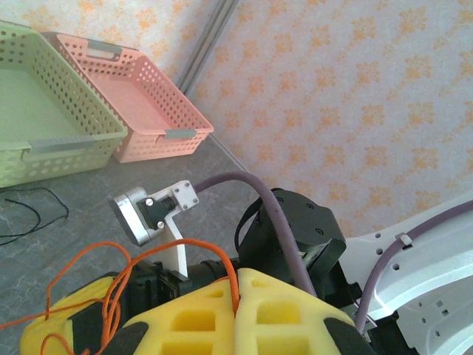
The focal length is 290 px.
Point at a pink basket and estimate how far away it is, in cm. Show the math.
Location: (157, 138)
Edges: (66, 34), (176, 155)
Size in the image = √((176 − 66)² + (155 − 34)²) = 164 px
Real size ≈ 31.8 cm
Depth = focal length × real size / size in the image = 290 × 31.8 / 164 = 56.2 cm
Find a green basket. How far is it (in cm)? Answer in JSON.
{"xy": [60, 131], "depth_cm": 48.2}
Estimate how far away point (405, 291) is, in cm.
22.9
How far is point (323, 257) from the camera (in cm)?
21.8
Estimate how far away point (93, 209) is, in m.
0.416
